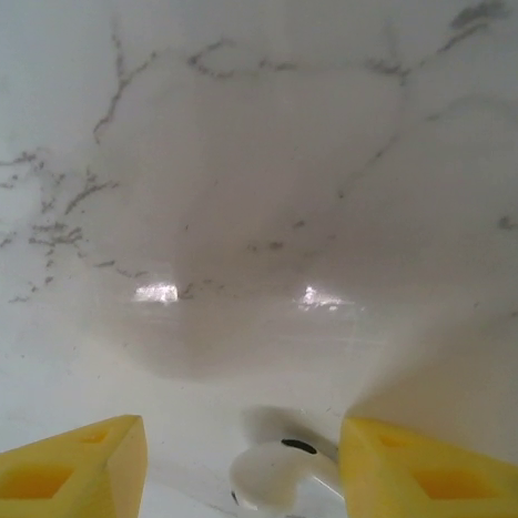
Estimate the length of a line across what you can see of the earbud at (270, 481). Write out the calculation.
Physical size ~ 2.3 cm
Edge pixels: (232, 495), (331, 460)
Apparent size = sqrt((331 - 232)**2 + (495 - 460)**2) = 105 px
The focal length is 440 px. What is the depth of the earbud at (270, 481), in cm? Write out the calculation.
Depth = focal length * physical size / apparent size = 440 * 2.3 / 105 = 9.6 cm
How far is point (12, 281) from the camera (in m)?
0.101
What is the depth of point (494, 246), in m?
0.063
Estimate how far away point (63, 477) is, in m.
0.069
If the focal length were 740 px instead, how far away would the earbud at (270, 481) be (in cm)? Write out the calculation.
Depth = focal length * physical size / apparent size = 740 * 2.3 / 105 = 16.2 cm
